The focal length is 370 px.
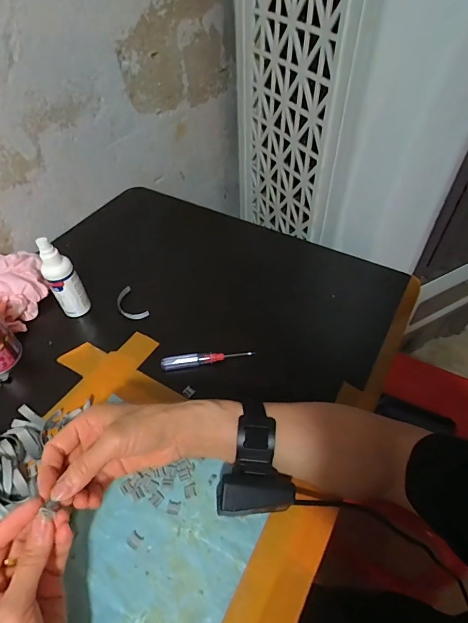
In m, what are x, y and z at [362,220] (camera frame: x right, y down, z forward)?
(0.249, -0.177, 0.707)

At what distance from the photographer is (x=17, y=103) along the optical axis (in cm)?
52.2

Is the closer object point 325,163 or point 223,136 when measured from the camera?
point 325,163

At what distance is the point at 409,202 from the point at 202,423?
527mm

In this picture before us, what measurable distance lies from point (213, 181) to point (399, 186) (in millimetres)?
565

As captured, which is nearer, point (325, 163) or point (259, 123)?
point (325, 163)

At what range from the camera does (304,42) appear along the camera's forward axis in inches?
23.91

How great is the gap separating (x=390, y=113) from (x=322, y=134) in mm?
120

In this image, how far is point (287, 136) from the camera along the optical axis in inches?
29.28

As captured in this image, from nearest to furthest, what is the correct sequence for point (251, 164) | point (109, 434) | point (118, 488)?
point (109, 434), point (118, 488), point (251, 164)

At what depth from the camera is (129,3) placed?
0.620 m

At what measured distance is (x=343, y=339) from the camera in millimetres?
652

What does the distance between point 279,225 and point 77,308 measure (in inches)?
22.11

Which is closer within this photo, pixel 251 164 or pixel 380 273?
pixel 380 273

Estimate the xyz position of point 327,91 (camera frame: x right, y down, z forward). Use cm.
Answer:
(15.2, -35.9, 59.6)

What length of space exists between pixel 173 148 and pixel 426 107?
562mm

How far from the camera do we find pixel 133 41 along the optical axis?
0.656 m

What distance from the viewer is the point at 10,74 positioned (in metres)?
0.510

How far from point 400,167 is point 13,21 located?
0.598 metres

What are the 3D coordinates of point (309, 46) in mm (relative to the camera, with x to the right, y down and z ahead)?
(125, -436, 601)

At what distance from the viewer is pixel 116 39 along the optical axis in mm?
628

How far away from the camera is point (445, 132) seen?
50.6 cm

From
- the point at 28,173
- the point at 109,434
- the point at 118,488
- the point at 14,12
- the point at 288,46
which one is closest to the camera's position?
the point at 109,434
